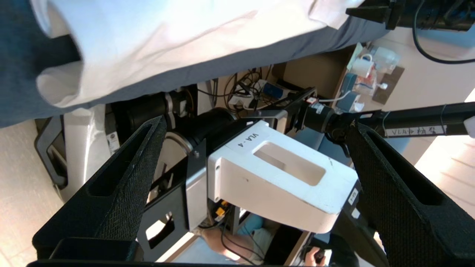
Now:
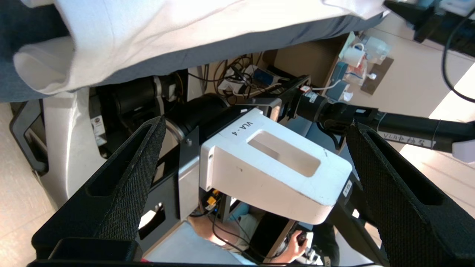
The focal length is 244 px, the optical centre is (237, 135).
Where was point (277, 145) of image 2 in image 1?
[283, 155]
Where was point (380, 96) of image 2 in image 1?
[393, 105]
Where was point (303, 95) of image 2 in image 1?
[310, 106]
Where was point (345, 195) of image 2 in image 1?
[350, 203]
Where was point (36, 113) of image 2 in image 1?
[57, 130]
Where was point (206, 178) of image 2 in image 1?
[214, 189]
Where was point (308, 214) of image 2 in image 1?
[314, 223]
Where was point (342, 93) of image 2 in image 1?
[352, 104]
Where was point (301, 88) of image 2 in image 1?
[307, 100]
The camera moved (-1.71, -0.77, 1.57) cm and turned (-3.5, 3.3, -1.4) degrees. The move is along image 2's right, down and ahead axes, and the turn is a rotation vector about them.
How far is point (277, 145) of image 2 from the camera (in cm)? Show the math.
In image 1: (283, 155)
Lens distortion: small
With the camera's turn undone = (283, 155) rotated by (3.5, -3.3, 1.4) degrees = (268, 141)
Disparity in x = 268 - 277 = -9 px, too small to triangulate
Depth by eye ≈ 50.9 cm
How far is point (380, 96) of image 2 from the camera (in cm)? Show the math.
In image 1: (393, 105)
Lens distortion: small
With the camera's turn undone = (393, 105) rotated by (3.5, -3.3, 1.4) degrees = (376, 95)
Disparity in x = 376 - 380 = -4 px, too small to triangulate
Depth by eye ≈ 155.7 cm
